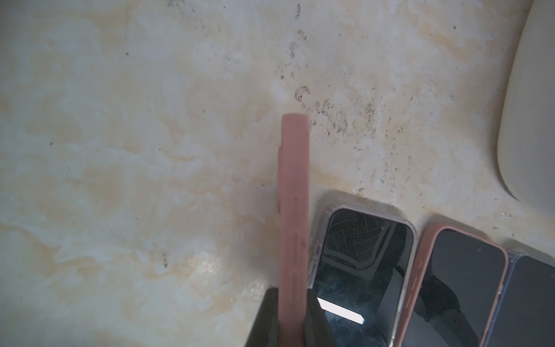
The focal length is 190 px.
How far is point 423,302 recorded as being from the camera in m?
0.151

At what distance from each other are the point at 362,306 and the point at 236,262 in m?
0.097

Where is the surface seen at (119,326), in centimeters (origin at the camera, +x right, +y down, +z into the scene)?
(-10.6, 8.7, 12.5)

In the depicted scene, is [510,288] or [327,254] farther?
[510,288]

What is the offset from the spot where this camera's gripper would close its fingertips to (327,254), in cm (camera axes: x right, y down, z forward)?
(3.2, -0.2, 4.2)

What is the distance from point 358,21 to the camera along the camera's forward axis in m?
0.145

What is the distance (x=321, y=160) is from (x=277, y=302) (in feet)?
0.305

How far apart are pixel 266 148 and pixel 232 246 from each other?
0.068 m

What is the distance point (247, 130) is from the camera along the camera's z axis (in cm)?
13.4

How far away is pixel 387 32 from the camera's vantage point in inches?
5.84

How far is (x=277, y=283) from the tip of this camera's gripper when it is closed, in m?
0.048

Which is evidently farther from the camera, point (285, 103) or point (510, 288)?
point (510, 288)

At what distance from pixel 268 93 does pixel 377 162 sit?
94 millimetres

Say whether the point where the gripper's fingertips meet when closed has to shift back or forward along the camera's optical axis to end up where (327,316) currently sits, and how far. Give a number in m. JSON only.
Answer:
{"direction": "forward", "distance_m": 0.044}

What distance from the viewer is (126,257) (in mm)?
125

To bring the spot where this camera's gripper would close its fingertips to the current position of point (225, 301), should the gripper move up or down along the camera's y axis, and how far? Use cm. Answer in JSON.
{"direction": "down", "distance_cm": 2.7}

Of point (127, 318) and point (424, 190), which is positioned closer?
point (127, 318)

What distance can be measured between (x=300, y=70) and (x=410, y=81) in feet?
0.290

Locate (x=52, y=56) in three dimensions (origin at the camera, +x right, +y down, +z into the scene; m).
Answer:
(-0.137, -0.070, 0.116)

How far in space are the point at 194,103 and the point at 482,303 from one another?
0.871 feet

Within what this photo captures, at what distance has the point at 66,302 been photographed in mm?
120

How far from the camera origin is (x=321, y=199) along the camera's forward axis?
0.144m

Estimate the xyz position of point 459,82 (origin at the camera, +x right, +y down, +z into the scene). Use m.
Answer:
(0.144, -0.076, 0.158)

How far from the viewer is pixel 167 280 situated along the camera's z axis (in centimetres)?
12.9

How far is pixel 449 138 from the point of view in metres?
0.158
